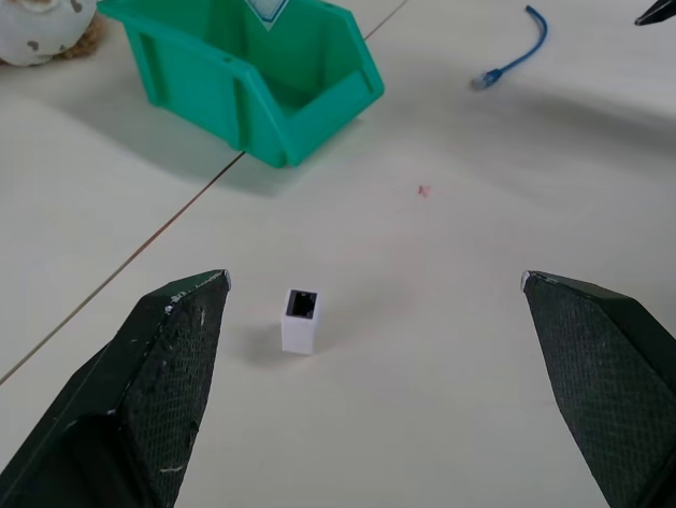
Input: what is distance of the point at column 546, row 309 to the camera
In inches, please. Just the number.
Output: 4
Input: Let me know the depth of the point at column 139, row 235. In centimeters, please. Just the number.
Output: 26
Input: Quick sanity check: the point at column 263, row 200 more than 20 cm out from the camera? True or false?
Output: True.
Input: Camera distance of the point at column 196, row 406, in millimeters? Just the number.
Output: 80
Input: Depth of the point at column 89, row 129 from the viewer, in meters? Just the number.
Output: 0.32
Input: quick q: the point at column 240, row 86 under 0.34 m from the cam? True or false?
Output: True.
